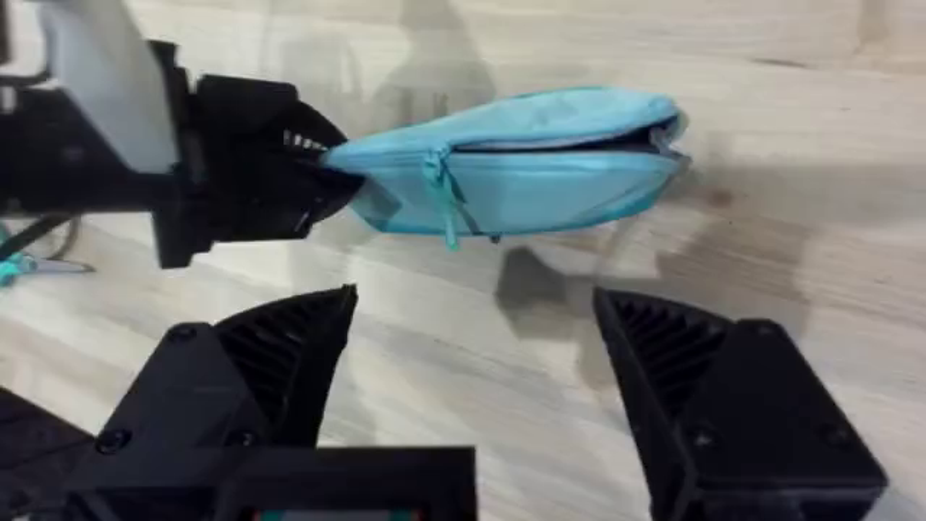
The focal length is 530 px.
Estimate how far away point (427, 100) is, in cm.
40.1
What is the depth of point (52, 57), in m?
0.175
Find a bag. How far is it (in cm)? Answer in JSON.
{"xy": [547, 161], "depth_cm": 28.1}
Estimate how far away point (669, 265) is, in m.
0.341
